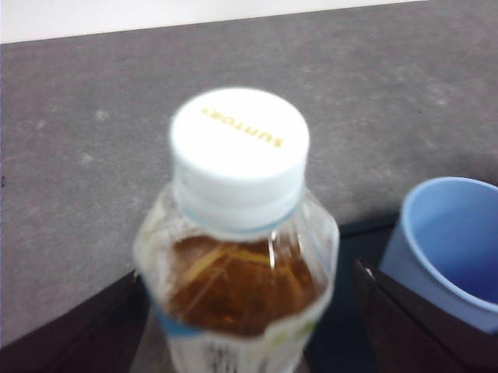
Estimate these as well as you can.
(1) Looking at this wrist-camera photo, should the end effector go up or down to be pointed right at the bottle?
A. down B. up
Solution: B. up
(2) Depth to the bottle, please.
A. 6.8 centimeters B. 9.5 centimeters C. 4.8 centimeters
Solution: B. 9.5 centimeters
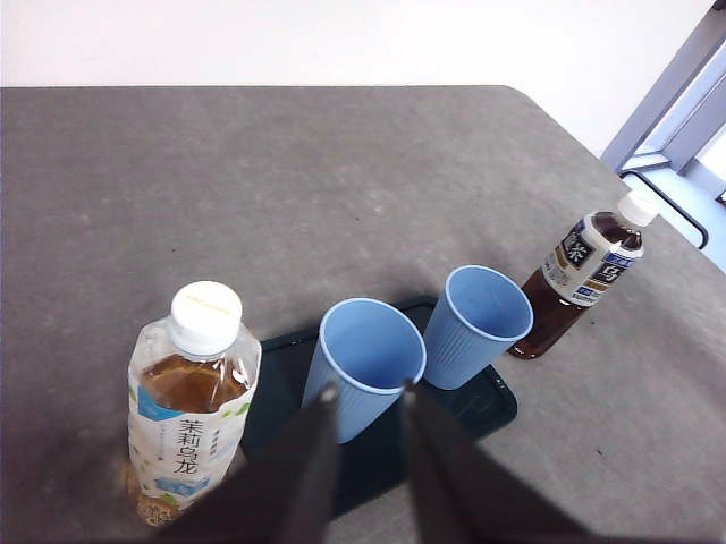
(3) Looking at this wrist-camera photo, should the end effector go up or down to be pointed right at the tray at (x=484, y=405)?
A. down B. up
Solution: A. down
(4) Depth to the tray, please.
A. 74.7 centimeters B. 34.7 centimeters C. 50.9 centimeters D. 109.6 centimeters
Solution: C. 50.9 centimeters
